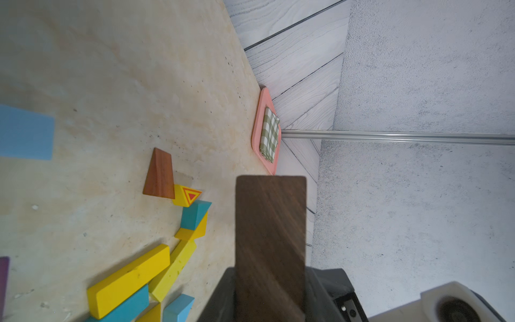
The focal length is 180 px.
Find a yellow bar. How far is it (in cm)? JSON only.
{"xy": [111, 291], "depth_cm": 19.3}
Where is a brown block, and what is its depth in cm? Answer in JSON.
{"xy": [158, 187], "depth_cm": 23.4}
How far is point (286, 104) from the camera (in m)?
0.712
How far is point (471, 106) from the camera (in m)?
0.615
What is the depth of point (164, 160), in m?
0.251
